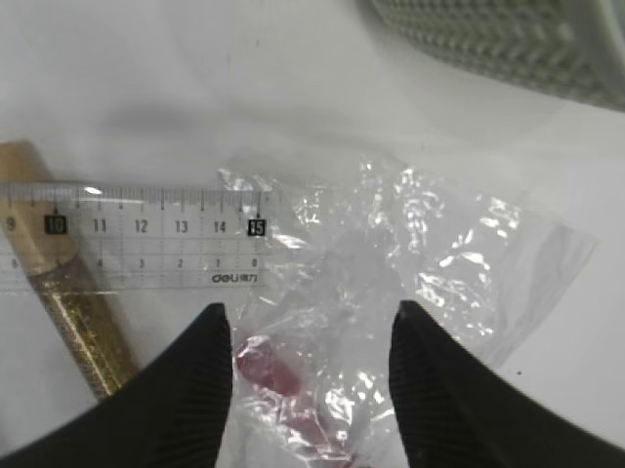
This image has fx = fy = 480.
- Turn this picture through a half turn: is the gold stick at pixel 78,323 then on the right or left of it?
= right
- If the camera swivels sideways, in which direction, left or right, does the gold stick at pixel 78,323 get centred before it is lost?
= left
